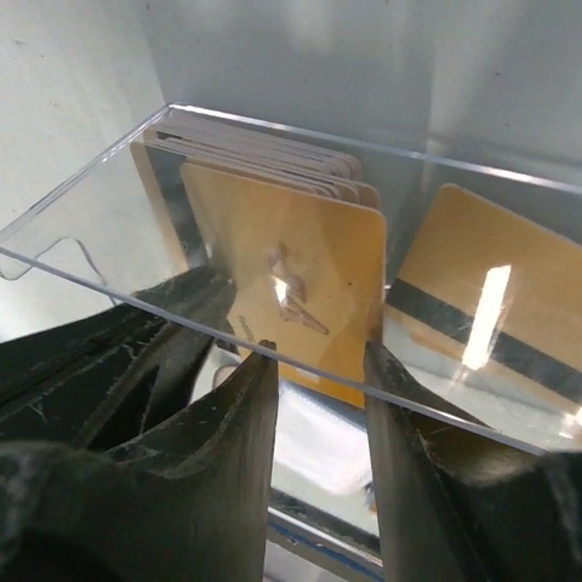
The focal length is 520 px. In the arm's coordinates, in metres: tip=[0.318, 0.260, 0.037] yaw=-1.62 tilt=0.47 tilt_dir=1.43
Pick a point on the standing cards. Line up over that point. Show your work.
Standing cards: at (289, 273)
Going straight down, the gripper lands at: (357, 292)
Error right in the image: about -0.009 m
Error up in the image: about 0.027 m
Image right, in the arm's axes = (cos(yaw), sin(yaw)) = (cos(-1.62), sin(-1.62)) = (-0.049, -0.999)
Image up, in the arm's axes = (-sin(yaw), cos(yaw)) = (0.999, -0.049)
Move = error right * image right + error up * image up = -0.009 * (-0.049, -0.999) + 0.027 * (0.999, -0.049) = (0.027, 0.008) m
Target = tip + move = (0.318, 0.260) + (0.027, 0.008) = (0.345, 0.268) m
Distance to move = sqrt(0.027^2 + 0.008^2) = 0.028 m
Lined up before moving (within 0.02 m)? 0.028 >= 0.02, so no
